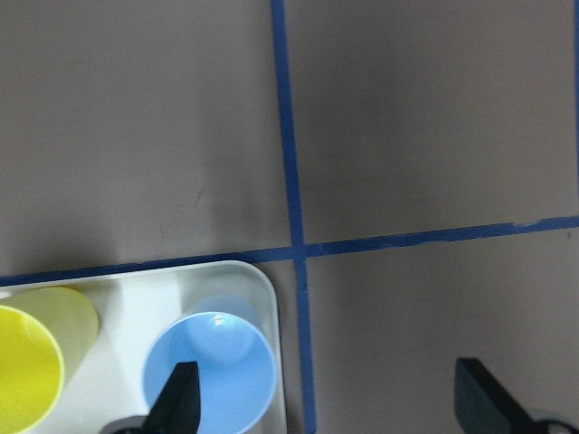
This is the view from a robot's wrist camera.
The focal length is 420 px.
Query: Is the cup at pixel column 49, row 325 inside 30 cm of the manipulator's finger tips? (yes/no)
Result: yes
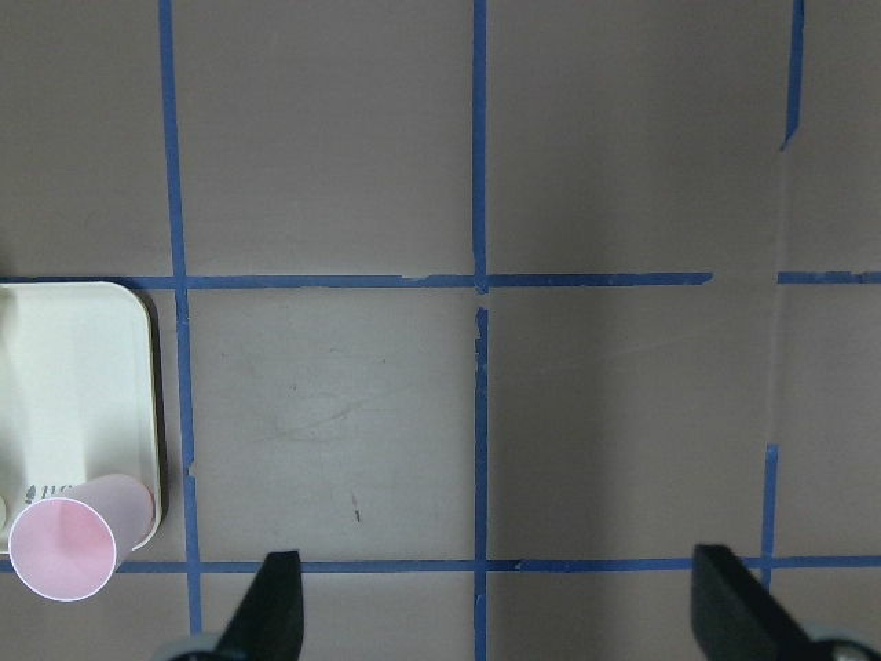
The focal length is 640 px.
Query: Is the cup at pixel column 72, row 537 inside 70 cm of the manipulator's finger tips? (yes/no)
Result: yes
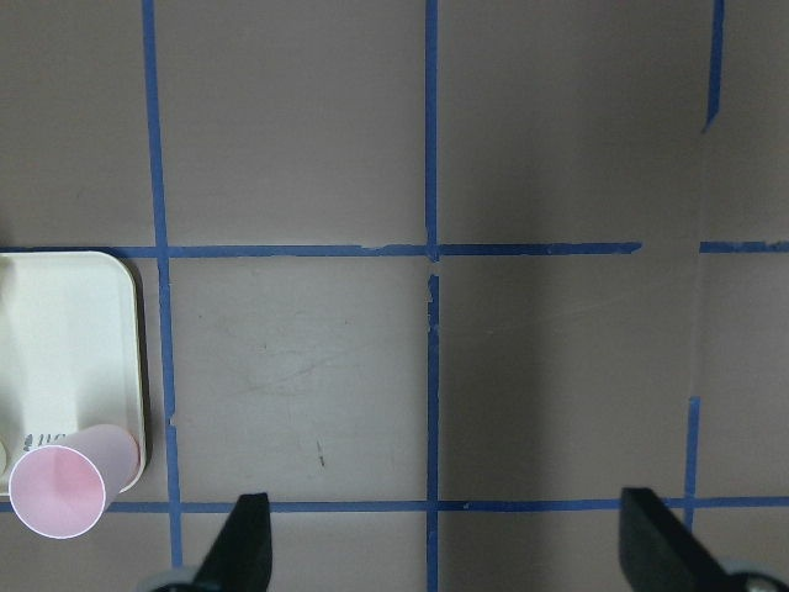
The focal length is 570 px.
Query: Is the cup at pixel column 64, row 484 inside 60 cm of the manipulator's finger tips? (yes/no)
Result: yes
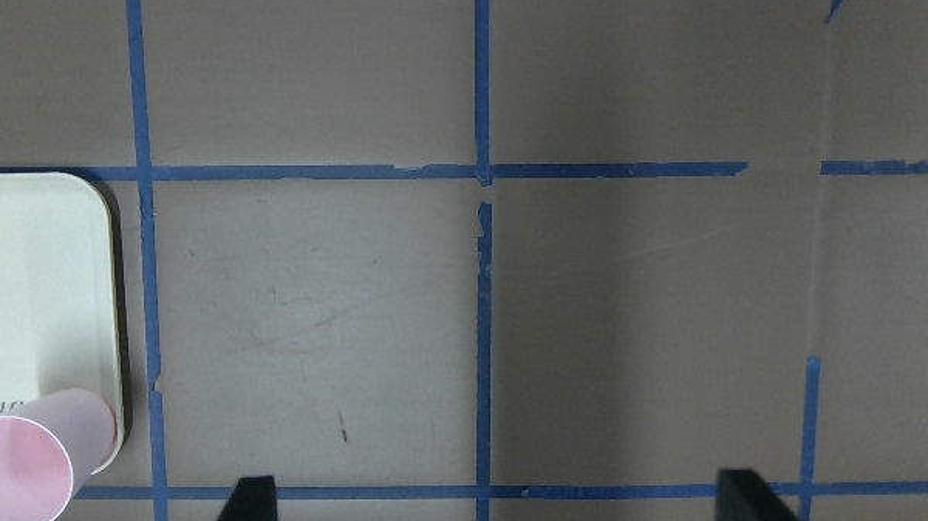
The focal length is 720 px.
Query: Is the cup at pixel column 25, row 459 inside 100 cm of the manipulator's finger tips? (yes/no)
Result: yes
